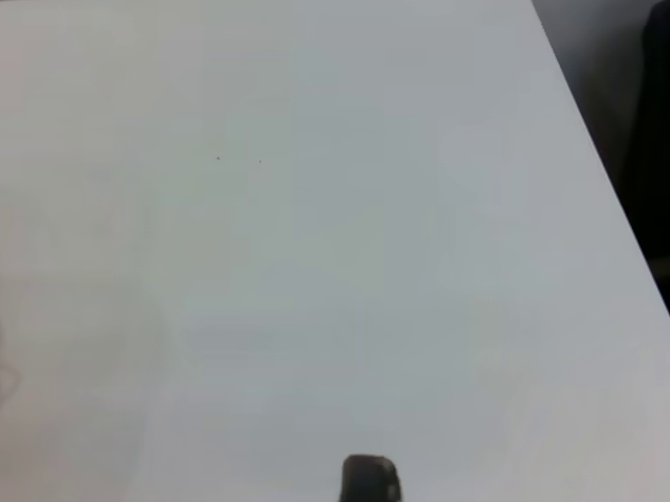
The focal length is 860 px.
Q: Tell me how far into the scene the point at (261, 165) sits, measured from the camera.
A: 63.5 cm
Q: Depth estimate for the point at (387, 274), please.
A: 58.2 cm
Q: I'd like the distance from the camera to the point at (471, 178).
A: 63.9 cm
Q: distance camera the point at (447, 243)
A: 60.1 cm
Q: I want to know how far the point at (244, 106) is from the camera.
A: 67.1 cm
